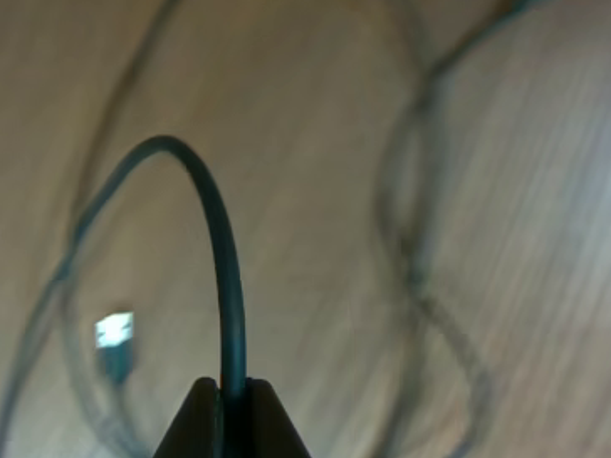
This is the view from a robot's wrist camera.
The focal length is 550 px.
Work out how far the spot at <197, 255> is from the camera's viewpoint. Depth: 10.5 inches.
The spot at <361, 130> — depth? The camera is 10.3 inches from the spot at <361, 130>.
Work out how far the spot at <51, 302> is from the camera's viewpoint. It's about 10.7 inches away.
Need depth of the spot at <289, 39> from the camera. It's roughly 10.4 inches from the lens.
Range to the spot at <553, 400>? Around 10.1 inches.
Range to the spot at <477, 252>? About 10.2 inches from the camera.
